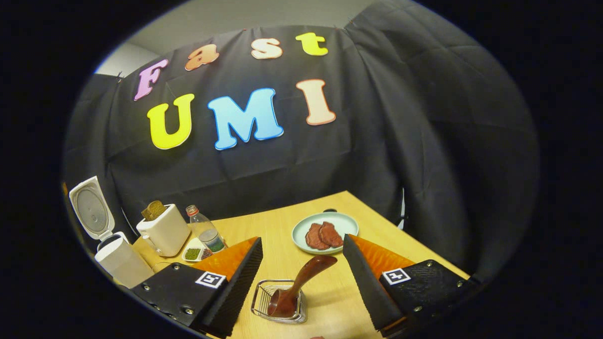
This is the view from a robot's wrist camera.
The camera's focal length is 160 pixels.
between the spot at <214, 166> and the light green plate seen at <301, 232> which is further from camera

The spot at <214, 166>.

Less than 150 centimeters from the camera: is that where the spot at <234, 203> is?

Yep.

Is it the spot at <308, 259> or the spot at <307, 207> that's closer to the camera?

The spot at <308, 259>.

What's the depth of the spot at <291, 195> in this frame (centimetres)? A rough figure will do.

Approximately 80 centimeters.

Depth of the spot at <390, 136> from the viewer (centimetres)? A rough figure will do.

Approximately 71 centimeters.

In this photo, does the spot at <270, 169> lie less than 50 centimeters from the point the shot was taken from?

Nope.

Using depth, how far is the spot at <390, 136> from the spot at <270, 169> (centimetres)? A rough figure will do.

Approximately 63 centimeters.

